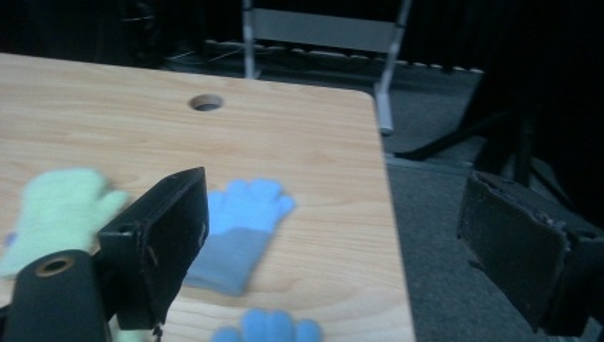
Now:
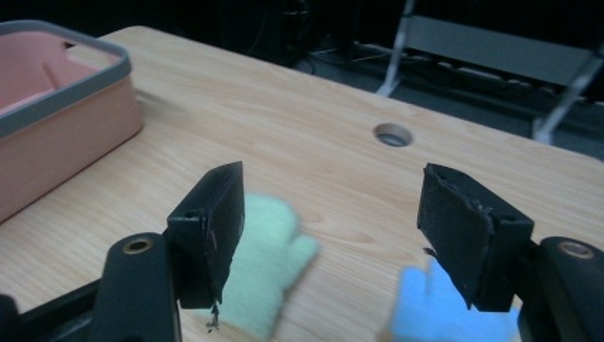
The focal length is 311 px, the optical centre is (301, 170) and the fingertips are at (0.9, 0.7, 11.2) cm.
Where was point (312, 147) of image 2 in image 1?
[129, 125]
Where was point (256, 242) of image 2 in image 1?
[63, 206]
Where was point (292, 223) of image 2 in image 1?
[100, 182]
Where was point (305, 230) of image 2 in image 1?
[119, 188]
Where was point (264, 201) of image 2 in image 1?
[69, 173]
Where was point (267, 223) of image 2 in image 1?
[73, 188]
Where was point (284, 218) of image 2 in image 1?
[90, 181]
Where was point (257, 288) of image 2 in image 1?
[63, 238]
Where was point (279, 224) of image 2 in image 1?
[86, 186]
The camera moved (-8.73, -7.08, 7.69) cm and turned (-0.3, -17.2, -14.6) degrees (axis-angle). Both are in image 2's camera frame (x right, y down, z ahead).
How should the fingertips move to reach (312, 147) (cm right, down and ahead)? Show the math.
In image 1: (129, 125)
Lens distortion: small
With the camera's turn undone = (129, 125) rotated by (0.3, 17.2, 14.6) degrees = (250, 101)
Shift in x = 250 − 312 = -62 px
Pixels from centre = 250 − 301 = -51 px
Depth = (focal length × move right − pixels from centre × move ahead) ÷ shift = (311 × (-8.73) − (-51) × 7.69) ÷ (-62) = (-2715.03 − (-392.19)) ÷ (-62) = -2322.84 ÷ (-62) = 37.5 cm
Right of the camera = (x − centre x) × depth ÷ focal length = (312 − 301) × 37.5 ÷ 311 = 1.3 cm
Down from the camera = (y − centre y) × depth ÷ focal length = (147 − 170) × 37.5 ÷ 311 = -2.8 cm
From the fingertips = (right, down, depth) − fingertips = (1.3, -2.8, 37.5) − (0.9, 0.7, 11.2) = (0.4, -3.5, 26.3) cm
Between the fingers? no
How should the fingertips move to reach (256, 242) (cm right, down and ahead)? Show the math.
In image 1: (63, 206)
Lens distortion: small
With the camera's turn undone = (63, 206) rotated by (0.3, 17.2, 14.6) degrees = (185, 158)
Shift in y = 158 − 242 = -84 px
Pixels from centre = 158 − 170 = -12 px
Depth = (focal length × move down − pixels from centre × move ahead) ÷ shift = (311 × (-7.08) − (-12) × 7.69) ÷ (-84) = (-2201.88 − (-92.28)) ÷ (-84) = -2109.6 ÷ (-84) = 25.1 cm
Right of the camera = (x − centre x) × depth ÷ focal length = (256 − 301) × 25.1 ÷ 311 = -3.6 cm
Down from the camera = (y − centre y) × depth ÷ focal length = (242 − 170) × 25.1 ÷ 311 = 5.8 cm
From the fingertips = (right, down, depth) − fingertips = (-3.6, 5.8, 25.1) − (0.9, 0.7, 11.2) = (-4.5, 5.1, 13.9) cm
Between the fingers? no
